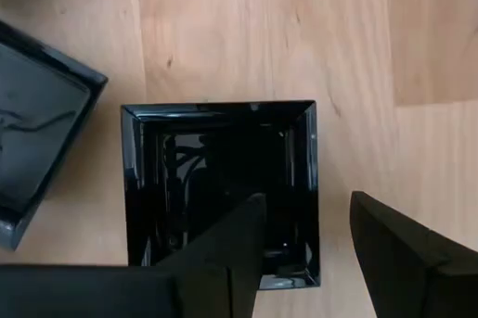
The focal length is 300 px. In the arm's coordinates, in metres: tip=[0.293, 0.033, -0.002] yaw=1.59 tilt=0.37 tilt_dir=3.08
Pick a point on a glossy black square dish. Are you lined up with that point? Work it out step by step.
Glossy black square dish: pixel (212, 154)
Spot straight below the gripper: (304, 202)
Gap right in the image: about -0.034 m
Gap up in the image: about 0.018 m
Image right, in the arm's axes = (cos(yaw), sin(yaw)) = (cos(1.59), sin(1.59)) = (-0.019, 1.000)
Image up, in the arm's axes = (-sin(yaw), cos(yaw)) = (-1.000, -0.019)
Move = gap right * image right + gap up * image up = -0.034 * (-0.019, 1.000) + 0.018 * (-1.000, -0.019) = (-0.017, -0.034) m
New position = tip + move = (0.293, 0.033) + (-0.017, -0.034) = (0.276, -0.001) m
Distance to move = sqrt((-0.017)^2 + (-0.034)^2) = 0.038 m
Lined up (within 0.02 m)? 0.038 >= 0.02, so no
